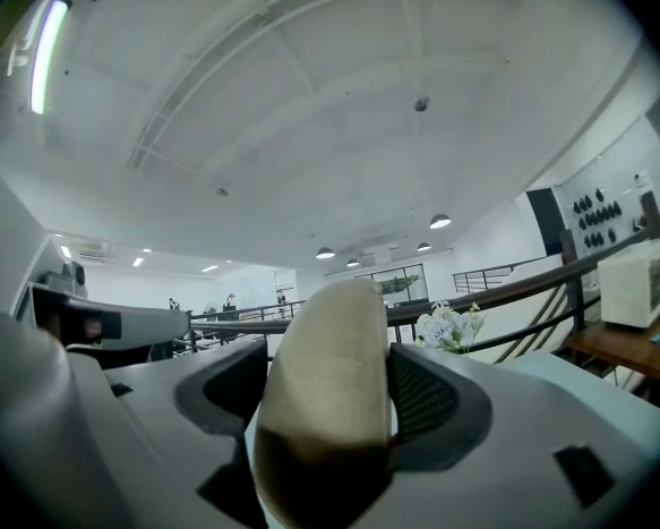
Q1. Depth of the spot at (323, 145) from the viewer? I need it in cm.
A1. 245.0

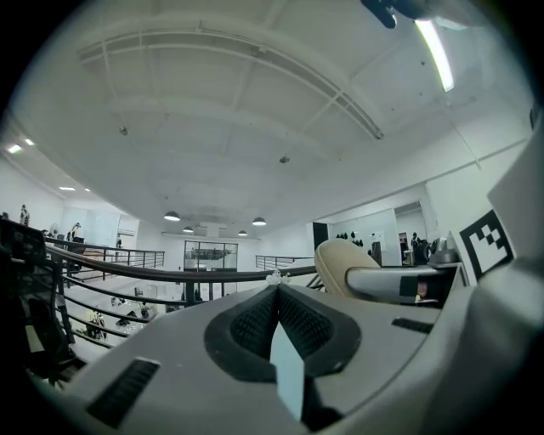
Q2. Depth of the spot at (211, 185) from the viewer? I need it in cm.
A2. 380.4

